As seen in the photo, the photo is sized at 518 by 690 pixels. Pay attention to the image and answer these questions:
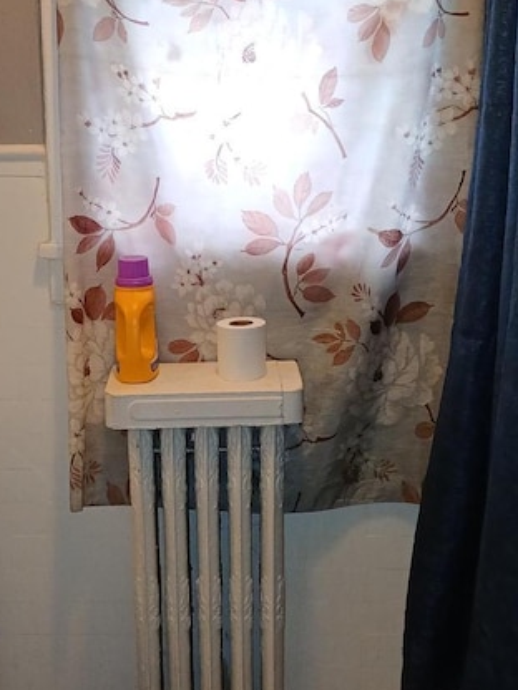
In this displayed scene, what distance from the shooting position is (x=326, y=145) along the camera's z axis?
6.50 feet

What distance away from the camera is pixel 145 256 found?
6.60 feet

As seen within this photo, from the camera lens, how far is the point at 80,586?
88.6 inches

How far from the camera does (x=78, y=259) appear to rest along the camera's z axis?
2.02 m

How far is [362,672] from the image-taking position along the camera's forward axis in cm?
230

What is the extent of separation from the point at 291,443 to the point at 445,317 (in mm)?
384

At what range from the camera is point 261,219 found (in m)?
2.01

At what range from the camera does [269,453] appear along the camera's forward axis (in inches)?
78.3

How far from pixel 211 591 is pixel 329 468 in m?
0.33

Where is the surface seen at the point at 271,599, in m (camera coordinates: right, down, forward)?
(0.02, 0.49, 2.06)

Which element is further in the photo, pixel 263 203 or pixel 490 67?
pixel 263 203

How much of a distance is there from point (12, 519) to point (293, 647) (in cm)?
65

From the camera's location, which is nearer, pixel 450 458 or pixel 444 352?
pixel 450 458

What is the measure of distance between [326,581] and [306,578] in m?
0.04

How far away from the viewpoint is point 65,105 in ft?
6.40

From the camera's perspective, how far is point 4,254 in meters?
2.09

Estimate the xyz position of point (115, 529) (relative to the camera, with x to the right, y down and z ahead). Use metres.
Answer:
(-0.30, 0.39, 2.23)

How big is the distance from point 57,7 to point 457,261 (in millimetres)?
862

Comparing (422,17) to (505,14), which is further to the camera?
(422,17)

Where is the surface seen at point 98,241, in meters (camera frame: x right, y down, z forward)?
(-0.30, -0.19, 2.01)

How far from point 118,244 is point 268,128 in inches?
13.7
